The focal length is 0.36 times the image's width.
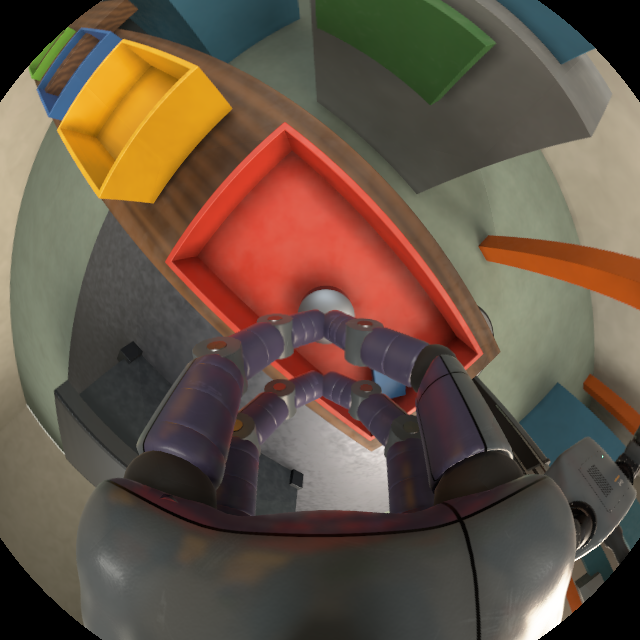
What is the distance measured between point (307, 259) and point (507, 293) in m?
1.60

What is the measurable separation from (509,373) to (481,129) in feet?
6.16

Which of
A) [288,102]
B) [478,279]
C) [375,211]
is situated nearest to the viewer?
[375,211]

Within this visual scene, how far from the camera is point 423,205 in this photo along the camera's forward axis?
1116 millimetres

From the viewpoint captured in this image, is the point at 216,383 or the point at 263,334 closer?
the point at 216,383

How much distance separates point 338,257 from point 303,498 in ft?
8.35

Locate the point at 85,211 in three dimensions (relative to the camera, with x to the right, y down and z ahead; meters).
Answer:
(-1.947, -0.901, 1.071)

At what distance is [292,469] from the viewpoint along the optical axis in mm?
1760

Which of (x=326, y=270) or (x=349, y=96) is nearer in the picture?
(x=326, y=270)

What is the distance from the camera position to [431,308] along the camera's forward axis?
41.4 cm

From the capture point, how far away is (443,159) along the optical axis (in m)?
0.65

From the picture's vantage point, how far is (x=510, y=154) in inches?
14.43

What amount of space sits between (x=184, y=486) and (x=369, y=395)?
11.3 centimetres

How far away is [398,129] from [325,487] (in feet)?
8.84

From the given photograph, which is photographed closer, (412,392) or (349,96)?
(412,392)

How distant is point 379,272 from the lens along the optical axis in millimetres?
394

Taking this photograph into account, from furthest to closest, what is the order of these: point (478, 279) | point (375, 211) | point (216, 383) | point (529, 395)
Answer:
1. point (529, 395)
2. point (478, 279)
3. point (375, 211)
4. point (216, 383)

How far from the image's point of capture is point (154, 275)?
1.21 m

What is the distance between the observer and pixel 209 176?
14.42 inches

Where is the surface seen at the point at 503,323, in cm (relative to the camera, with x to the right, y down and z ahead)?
(134.2, 2.6, 133.8)

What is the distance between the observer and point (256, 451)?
95mm

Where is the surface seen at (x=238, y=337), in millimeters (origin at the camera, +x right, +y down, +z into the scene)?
(-35, 8, 96)

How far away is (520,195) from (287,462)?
9.044ft
